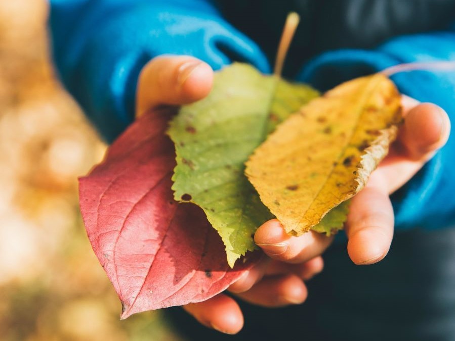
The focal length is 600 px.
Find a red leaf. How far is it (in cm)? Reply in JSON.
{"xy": [151, 226], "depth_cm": 16.5}
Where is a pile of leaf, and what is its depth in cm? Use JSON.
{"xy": [219, 185], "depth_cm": 17.3}
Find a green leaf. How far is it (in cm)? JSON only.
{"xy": [229, 148], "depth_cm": 18.4}
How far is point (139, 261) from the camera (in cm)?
15.7
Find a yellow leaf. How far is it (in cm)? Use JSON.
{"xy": [326, 151], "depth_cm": 18.3}
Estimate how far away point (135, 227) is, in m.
0.164
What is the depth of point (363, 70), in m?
0.235
